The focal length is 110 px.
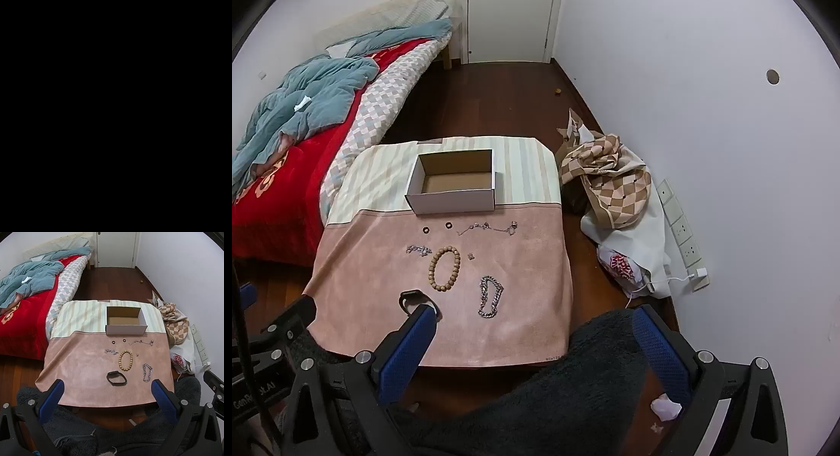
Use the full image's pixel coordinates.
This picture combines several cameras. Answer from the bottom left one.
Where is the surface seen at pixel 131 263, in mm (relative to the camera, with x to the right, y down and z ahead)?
(465, -1871, 1878)

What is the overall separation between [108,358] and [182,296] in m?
1.06

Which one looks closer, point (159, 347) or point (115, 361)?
point (115, 361)

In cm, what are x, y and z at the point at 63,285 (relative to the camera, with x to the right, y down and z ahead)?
(-36.5, -45.1, 65.9)

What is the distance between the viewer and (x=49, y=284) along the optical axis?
0.58 meters

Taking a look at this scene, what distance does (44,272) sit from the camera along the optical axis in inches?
23.18

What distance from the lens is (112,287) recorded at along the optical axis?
145.3 cm

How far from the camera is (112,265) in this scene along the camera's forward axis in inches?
76.58

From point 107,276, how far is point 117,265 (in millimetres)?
675

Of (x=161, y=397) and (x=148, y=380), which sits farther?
(x=148, y=380)

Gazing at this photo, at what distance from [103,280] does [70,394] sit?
5.867 feet

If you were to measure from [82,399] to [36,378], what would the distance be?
27.78 inches

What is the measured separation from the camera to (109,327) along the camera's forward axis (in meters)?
0.43

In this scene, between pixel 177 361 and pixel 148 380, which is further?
pixel 177 361

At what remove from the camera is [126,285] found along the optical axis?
1.52m

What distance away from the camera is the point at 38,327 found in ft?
1.48

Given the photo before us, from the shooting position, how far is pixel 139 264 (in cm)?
175.7

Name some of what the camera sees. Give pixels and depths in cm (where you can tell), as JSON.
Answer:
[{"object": "thin chain", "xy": [141, 341]}, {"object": "cardboard box", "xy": [126, 320], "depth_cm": 52.6}, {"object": "bead bracelet", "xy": [125, 360]}, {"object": "bed", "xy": [19, 314], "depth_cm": 45.9}, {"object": "table", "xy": [80, 369], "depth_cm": 39.2}, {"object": "heavy silver chain bracelet", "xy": [146, 372]}]
